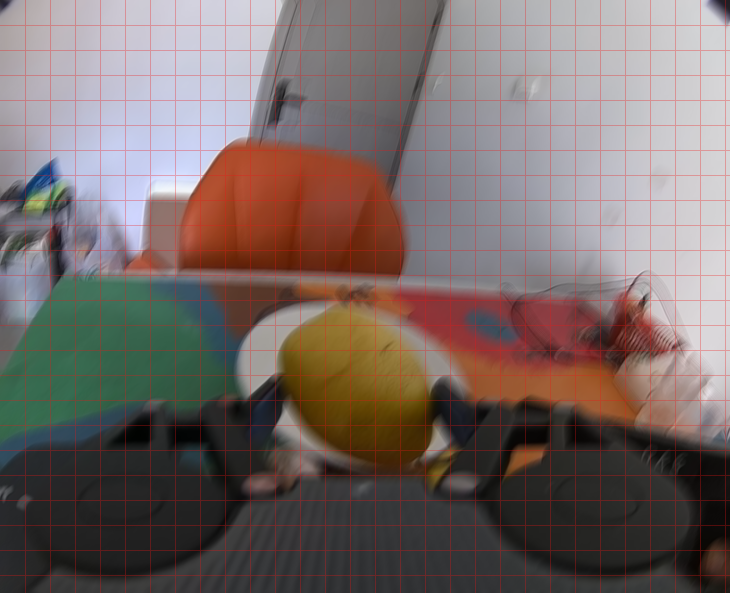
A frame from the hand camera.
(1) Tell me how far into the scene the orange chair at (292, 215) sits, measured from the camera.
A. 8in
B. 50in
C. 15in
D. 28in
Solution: D
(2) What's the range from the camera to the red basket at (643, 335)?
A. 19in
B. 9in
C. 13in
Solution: A
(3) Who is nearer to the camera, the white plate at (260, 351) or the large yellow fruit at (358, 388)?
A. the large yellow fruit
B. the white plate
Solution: A
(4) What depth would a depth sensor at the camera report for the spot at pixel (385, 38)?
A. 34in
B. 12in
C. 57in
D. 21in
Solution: C
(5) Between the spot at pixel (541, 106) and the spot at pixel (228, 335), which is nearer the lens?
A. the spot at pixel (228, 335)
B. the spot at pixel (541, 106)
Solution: A
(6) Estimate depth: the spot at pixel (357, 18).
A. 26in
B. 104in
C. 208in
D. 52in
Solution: D
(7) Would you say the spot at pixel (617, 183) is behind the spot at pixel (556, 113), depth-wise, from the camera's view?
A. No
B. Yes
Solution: A
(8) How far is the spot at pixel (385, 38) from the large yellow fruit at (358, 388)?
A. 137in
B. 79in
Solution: B
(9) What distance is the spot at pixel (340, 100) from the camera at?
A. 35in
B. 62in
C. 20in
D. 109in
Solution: B
